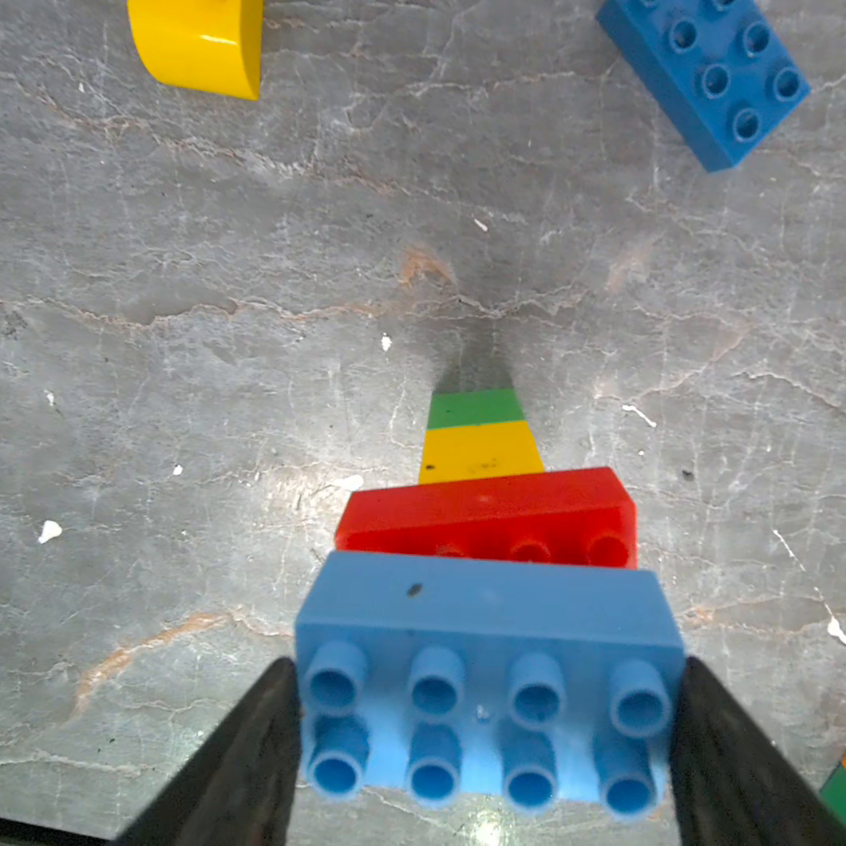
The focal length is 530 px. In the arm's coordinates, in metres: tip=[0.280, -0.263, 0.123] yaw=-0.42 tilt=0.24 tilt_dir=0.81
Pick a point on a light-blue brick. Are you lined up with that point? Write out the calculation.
Light-blue brick: pixel (489, 610)
Spot straight below the gripper: (486, 677)
Gap right in the image ~ 0.000 m
Gap up in the image ~ 0.015 m
Image right, in the arm's axes = (cos(yaw), sin(yaw)) = (cos(-0.42), sin(-0.42)) = (0.913, -0.408)
Image up, in the arm's axes = (-sin(yaw), cos(yaw)) = (0.408, 0.913)
Move = gap right * image right + gap up * image up = 0.000 * (0.913, -0.408) + 0.015 * (0.408, 0.913) = (0.006, 0.014) m
Target = tip + move = (0.280, -0.263) + (0.006, 0.014) = (0.286, -0.249) m
Distance to move = sqrt(0.006**2 + 0.014**2) = 0.015 m
Lined up (within 0.02 m)? 0.015 < 0.02, so yes
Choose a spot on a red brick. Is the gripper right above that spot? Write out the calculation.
Red brick: pixel (489, 510)
Spot straight below the gripper: (486, 677)
Gap right in the image ~ 0.002 m
Gap up in the image ~ 0.017 m
Image right, in the arm's axes = (cos(yaw), sin(yaw)) = (cos(-0.42), sin(-0.42)) = (0.913, -0.408)
Image up, in the arm's axes = (-sin(yaw), cos(yaw)) = (0.408, 0.913)
Move = gap right * image right + gap up * image up = 0.002 * (0.913, -0.408) + 0.017 * (0.408, 0.913) = (0.009, 0.015) m
Target = tip + move = (0.280, -0.263) + (0.009, 0.015) = (0.289, -0.248) m
Distance to move = sqrt(0.009**2 + 0.015**2) = 0.017 m
Lined up (within 0.02 m)? 0.017 < 0.02, so yes
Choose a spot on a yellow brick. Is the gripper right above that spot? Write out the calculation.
Yellow brick: pixel (480, 452)
Spot straight below the gripper: (486, 677)
Gap right in the image ~ 0.003 m
Gap up in the image ~ 0.016 m
Image right, in the arm's axes = (cos(yaw), sin(yaw)) = (cos(-0.42), sin(-0.42)) = (0.913, -0.408)
Image up, in the arm's axes = (-sin(yaw), cos(yaw)) = (0.408, 0.913)
Move = gap right * image right + gap up * image up = 0.003 * (0.913, -0.408) + 0.016 * (0.408, 0.913) = (0.009, 0.013) m
Target = tip + move = (0.280, -0.263) + (0.009, 0.013) = (0.289, -0.250) m
Distance to move = sqrt(0.009**2 + 0.013**2) = 0.016 m
Lined up (within 0.02 m)? 0.016 < 0.02, so yes
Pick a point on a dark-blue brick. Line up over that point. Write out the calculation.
Dark-blue brick: pixel (704, 37)
Spot straight below the gripper: (486, 677)
Gap right in the image ~ 0.076 m
Gap up in the image ~ 0.127 m
Image right, in the arm's axes = (cos(yaw), sin(yaw)) = (cos(-0.42), sin(-0.42)) = (0.913, -0.408)
Image up, in the arm's axes = (-sin(yaw), cos(yaw)) = (0.408, 0.913)
Move = gap right * image right + gap up * image up = 0.076 * (0.913, -0.408) + 0.127 * (0.408, 0.913) = (0.121, 0.085) m
Target = tip + move = (0.280, -0.263) + (0.121, 0.085) = (0.401, -0.178) m
Distance to move = sqrt(0.121**2 + 0.085**2) = 0.148 m
Lined up before the move (within 0.02 m)? 0.148 >= 0.02, so no
